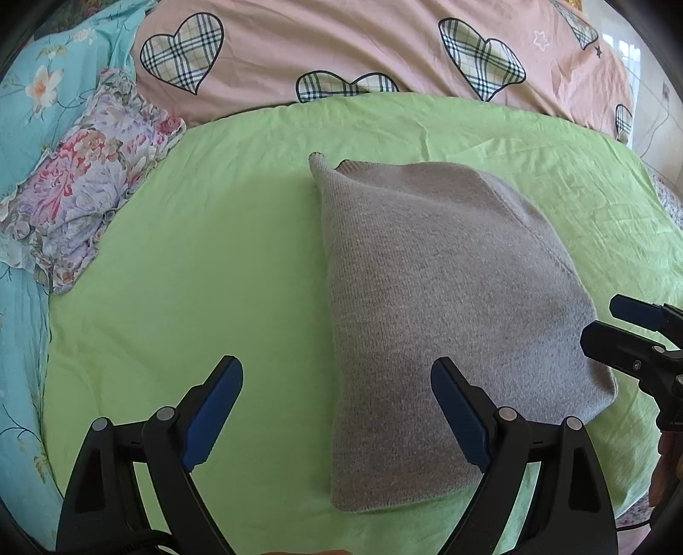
[INFO] camera proximity point (211, 486) vs point (130, 333): point (211, 486)
[INFO] point (314, 500) to point (310, 387) dist (inches): 3.2
[INFO] deeper object, point (306, 173) vs point (310, 387): point (306, 173)
[INFO] point (306, 173) distance from point (516, 178) (inches): 12.2
[INFO] 3D distance between point (130, 333) and point (211, 486) (inches): 6.8
